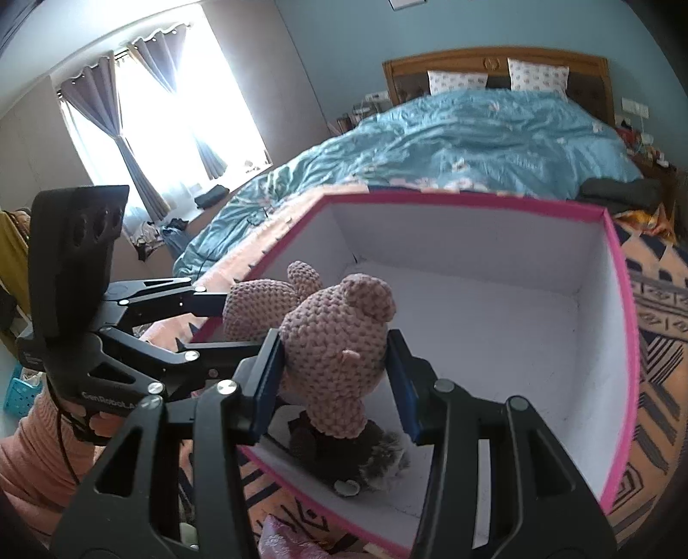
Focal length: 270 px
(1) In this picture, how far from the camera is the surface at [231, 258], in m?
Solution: Maybe 0.512 metres.
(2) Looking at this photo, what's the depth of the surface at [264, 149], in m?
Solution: The camera is 2.242 metres from the surface at [264, 149].
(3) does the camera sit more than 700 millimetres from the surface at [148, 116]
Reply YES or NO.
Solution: YES
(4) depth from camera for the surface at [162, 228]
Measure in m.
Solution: The surface at [162, 228] sits about 1.798 metres away.
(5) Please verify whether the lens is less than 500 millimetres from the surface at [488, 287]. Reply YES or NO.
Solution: YES
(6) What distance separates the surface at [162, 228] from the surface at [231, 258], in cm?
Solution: I'd say 176.2 centimetres.
